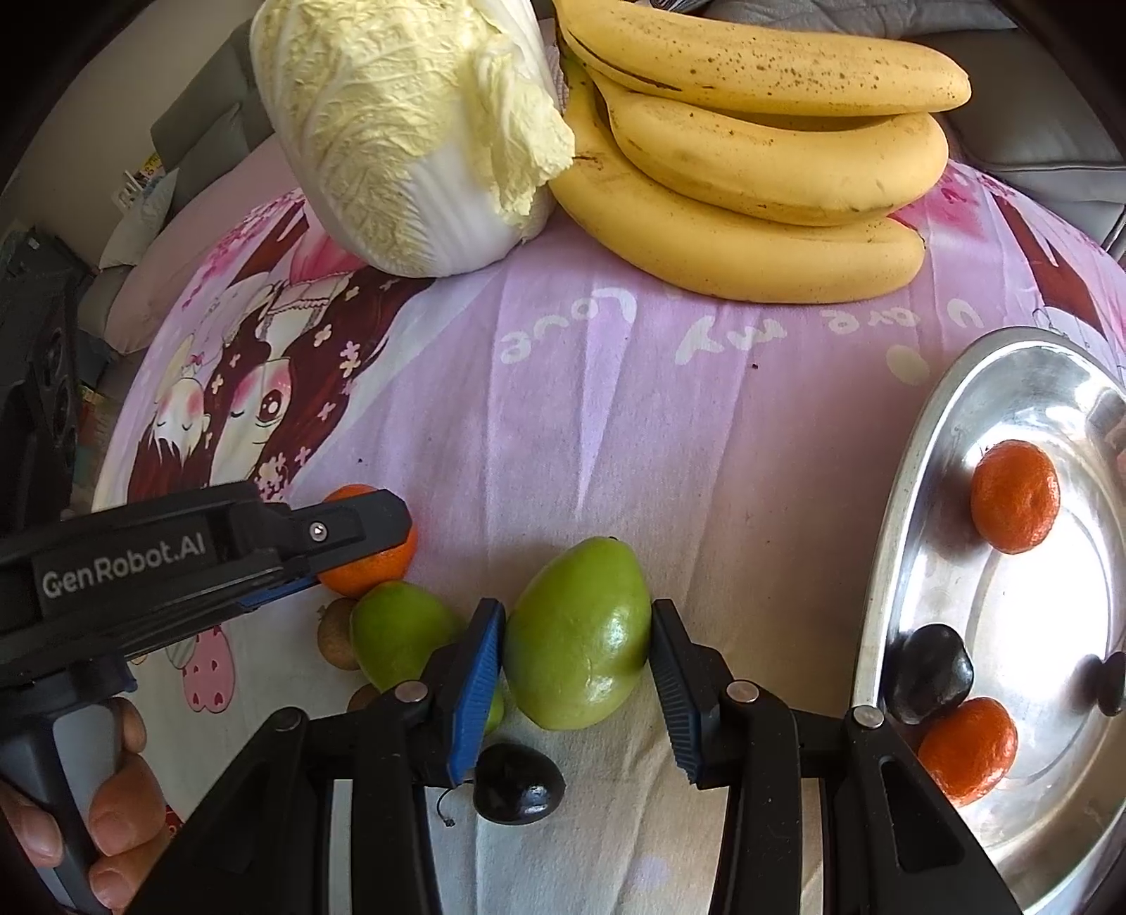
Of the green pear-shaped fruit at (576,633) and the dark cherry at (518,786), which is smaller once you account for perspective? The dark cherry.
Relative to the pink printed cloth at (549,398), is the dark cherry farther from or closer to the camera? Closer.
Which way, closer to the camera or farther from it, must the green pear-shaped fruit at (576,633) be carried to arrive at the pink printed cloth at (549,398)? Farther.
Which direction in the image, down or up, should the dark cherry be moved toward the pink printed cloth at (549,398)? Up.
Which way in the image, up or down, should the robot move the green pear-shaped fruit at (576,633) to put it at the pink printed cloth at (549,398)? Up.
